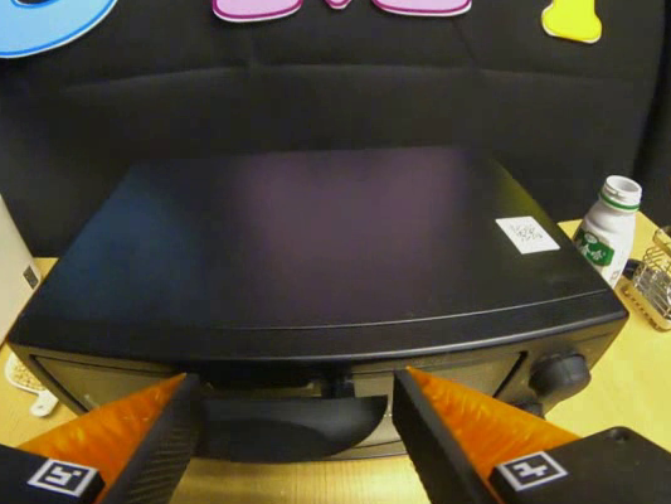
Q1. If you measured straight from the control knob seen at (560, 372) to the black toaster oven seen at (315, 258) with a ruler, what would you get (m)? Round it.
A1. Close to 0.15 m.

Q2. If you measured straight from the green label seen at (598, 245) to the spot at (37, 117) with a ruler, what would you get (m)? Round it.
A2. Close to 0.71 m.

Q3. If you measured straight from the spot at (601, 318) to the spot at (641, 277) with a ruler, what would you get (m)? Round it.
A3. Close to 0.36 m.

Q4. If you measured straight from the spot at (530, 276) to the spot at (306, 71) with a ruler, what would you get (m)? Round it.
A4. Close to 0.45 m.

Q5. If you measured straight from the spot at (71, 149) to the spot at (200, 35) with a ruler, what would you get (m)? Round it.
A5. Close to 0.27 m.

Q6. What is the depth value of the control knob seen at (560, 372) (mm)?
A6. 185 mm.

